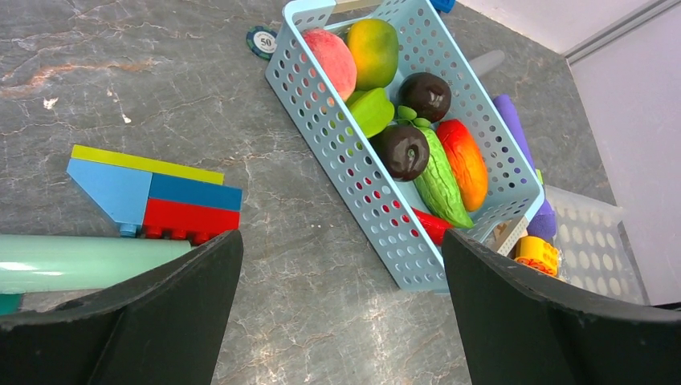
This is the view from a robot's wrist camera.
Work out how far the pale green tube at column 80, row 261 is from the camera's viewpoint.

20.8 cm.

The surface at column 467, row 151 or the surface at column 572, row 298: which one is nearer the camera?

The surface at column 572, row 298.

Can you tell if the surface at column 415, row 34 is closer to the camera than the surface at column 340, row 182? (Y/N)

N.

